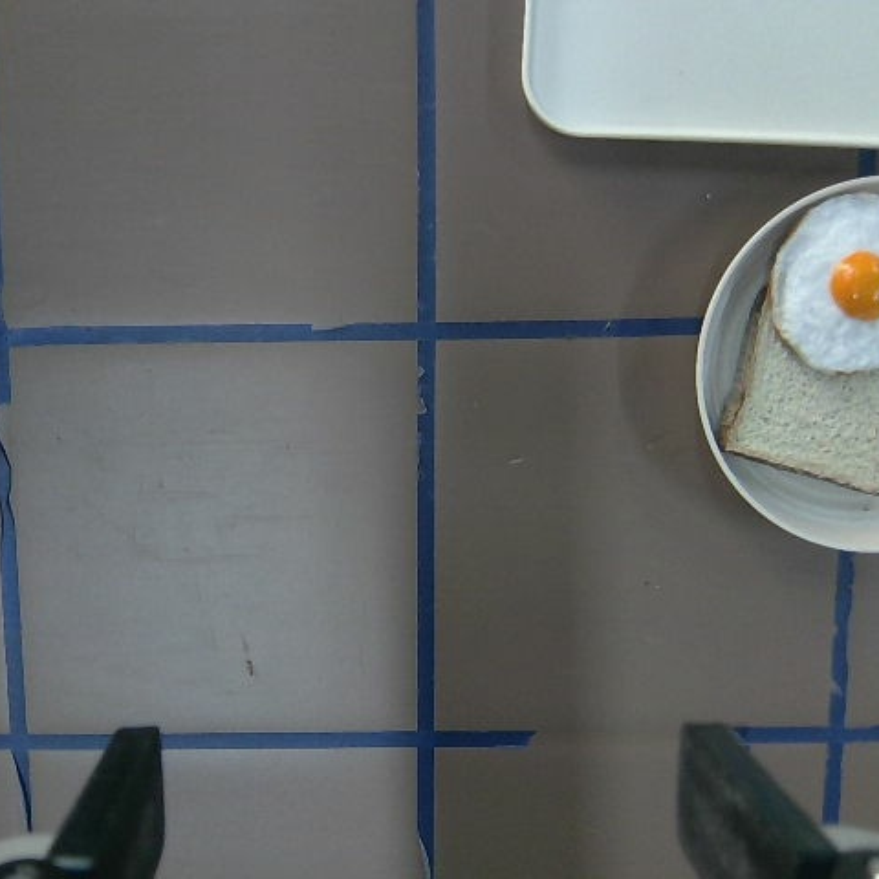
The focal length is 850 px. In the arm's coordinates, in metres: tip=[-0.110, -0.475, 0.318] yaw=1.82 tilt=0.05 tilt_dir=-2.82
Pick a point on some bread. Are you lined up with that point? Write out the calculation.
Bread: pixel (848, 429)
Where the gripper would land: (376, 507)
Error right in the picture ≈ 0.254 m
Error up in the picture ≈ 0.041 m
Picture right, in the arm's axes = (cos(yaw), sin(yaw)) = (cos(1.82), sin(1.82)) = (-0.247, 0.969)
Picture up, in the arm's axes = (-sin(yaw), cos(yaw)) = (-0.969, -0.247)
Move = error right * picture right + error up * picture up = 0.254 * (-0.247, 0.969) + 0.041 * (-0.969, -0.247) = (-0.102, 0.236) m
New position = tip + move = (-0.110, -0.475) + (-0.102, 0.236) = (-0.212, -0.239) m
Length of the move = sqrt((-0.102)^2 + 0.236^2) = 0.257 m
Lined up (within 0.02 m)? 0.257 >= 0.02, so no
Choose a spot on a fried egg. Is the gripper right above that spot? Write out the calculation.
Fried egg: pixel (848, 279)
Where the gripper would land: (376, 507)
Error right in the picture ≈ 0.245 m
Error up in the picture ≈ 0.118 m
Picture right, in the arm's axes = (cos(yaw), sin(yaw)) = (cos(1.82), sin(1.82)) = (-0.247, 0.969)
Picture up, in the arm's axes = (-sin(yaw), cos(yaw)) = (-0.969, -0.247)
Move = error right * picture right + error up * picture up = 0.245 * (-0.247, 0.969) + 0.118 * (-0.969, -0.247) = (-0.175, 0.208) m
New position = tip + move = (-0.110, -0.475) + (-0.175, 0.208) = (-0.285, -0.267) m
Length of the move = sqrt((-0.175)^2 + 0.208^2) = 0.272 m
Lined up (within 0.02 m)? 0.272 >= 0.02, so no
